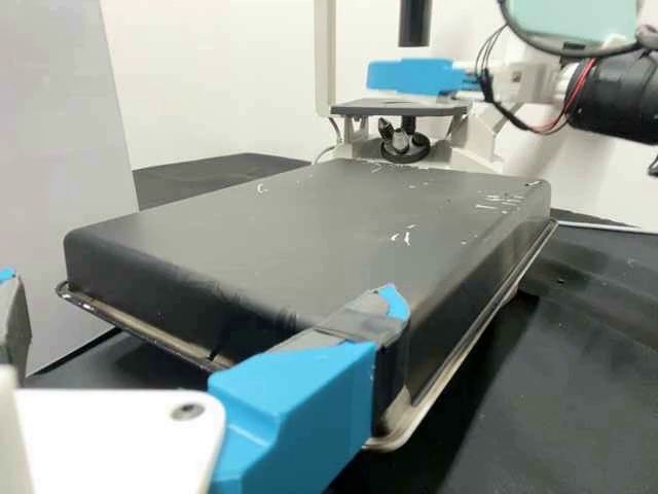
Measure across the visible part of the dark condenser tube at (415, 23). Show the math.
Real size ≈ 3.6 cm
Edge pixels: (399, 23), (430, 23)
Size in the image = 430 - 399 = 31 px
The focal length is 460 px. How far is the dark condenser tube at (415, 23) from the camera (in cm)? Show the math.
Distance = focal length × real size / size in the image = 460 × 3.6 / 31 = 53.4 cm
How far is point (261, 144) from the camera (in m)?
1.064
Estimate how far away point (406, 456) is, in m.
0.273
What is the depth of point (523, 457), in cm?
27.1
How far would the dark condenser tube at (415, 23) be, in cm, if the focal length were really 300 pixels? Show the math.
Distance = focal length × real size / size in the image = 300 × 3.6 / 31 = 34.8 cm
